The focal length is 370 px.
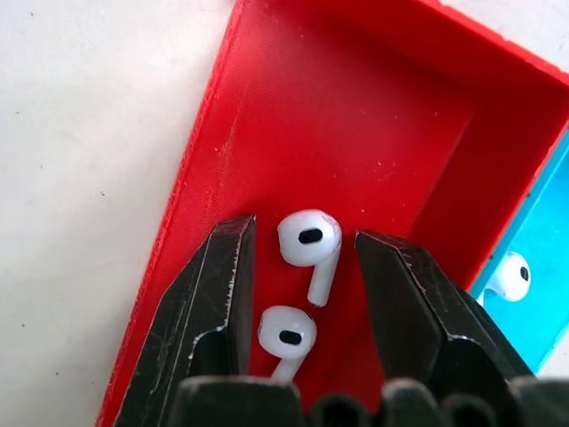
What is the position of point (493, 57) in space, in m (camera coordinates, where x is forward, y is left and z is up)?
(0.076, -0.043, 0.032)

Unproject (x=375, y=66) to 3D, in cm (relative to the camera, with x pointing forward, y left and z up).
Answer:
(9.6, -2.4, 3.8)

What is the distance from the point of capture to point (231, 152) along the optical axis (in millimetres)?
99

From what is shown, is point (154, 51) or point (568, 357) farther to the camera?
point (568, 357)

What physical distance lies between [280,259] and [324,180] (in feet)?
0.086

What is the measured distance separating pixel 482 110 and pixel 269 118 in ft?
0.187

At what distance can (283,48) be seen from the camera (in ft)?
0.306

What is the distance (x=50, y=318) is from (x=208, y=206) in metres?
0.057

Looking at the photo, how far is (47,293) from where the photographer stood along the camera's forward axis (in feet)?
0.336

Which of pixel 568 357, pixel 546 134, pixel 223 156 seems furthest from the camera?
pixel 568 357

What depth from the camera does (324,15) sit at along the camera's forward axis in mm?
91

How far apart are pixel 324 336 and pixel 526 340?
7.2 cm

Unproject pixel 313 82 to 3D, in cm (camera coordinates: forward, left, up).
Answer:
(9.6, -0.8, 3.4)

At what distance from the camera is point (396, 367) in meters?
0.076

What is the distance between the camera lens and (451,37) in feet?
0.248

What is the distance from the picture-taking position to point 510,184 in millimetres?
80

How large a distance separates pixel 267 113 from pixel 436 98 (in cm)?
4.6

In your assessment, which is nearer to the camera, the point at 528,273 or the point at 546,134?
the point at 546,134

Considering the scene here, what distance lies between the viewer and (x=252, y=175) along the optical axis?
101 mm

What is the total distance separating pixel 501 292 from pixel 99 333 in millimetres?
120

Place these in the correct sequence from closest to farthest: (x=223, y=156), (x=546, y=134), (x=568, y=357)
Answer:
(x=546, y=134)
(x=223, y=156)
(x=568, y=357)

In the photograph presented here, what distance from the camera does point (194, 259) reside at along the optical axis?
0.262 ft
